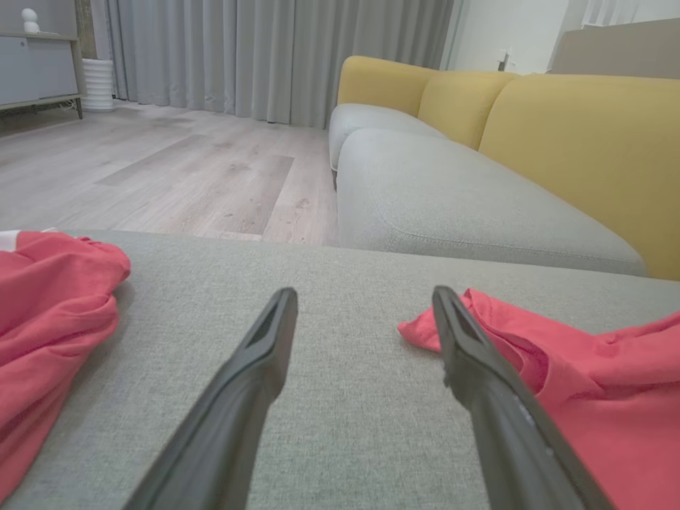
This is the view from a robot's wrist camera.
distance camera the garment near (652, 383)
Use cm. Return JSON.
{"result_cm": 19.0}
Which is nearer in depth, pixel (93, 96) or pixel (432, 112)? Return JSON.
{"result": "pixel (432, 112)"}
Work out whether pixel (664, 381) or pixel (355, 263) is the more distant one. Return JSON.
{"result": "pixel (355, 263)"}
